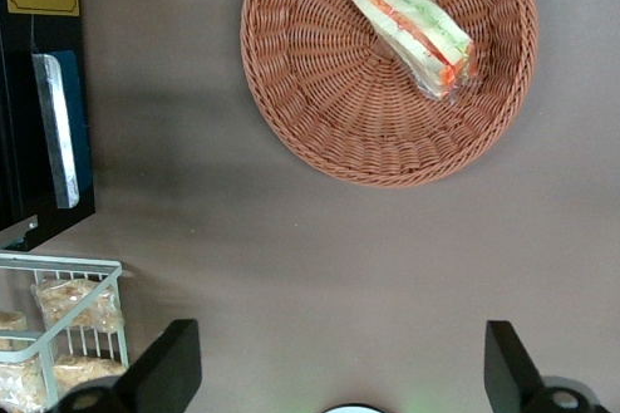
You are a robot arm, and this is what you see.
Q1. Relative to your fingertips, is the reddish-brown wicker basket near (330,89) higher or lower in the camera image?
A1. The reddish-brown wicker basket near (330,89) is higher in the camera image.

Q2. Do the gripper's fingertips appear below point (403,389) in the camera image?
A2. No.

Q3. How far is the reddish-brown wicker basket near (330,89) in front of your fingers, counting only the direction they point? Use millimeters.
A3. Looking down the gripper's axis, the fingertips are behind the reddish-brown wicker basket by 393 mm.

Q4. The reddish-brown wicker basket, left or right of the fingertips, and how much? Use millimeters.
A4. To line the gripper up with the reddish-brown wicker basket, it needs to move 43 mm left.

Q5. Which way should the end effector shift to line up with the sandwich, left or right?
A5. To bring the tool in line with the sandwich, nudge it right.

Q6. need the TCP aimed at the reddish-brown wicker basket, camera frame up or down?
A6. To aim directly at the reddish-brown wicker basket, the end effector must shift, in its own camera frame, up.

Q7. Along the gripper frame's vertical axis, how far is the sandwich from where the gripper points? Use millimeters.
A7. According to the wrist camera, the sandwich sits relative to the claw's center line at 131 mm up.

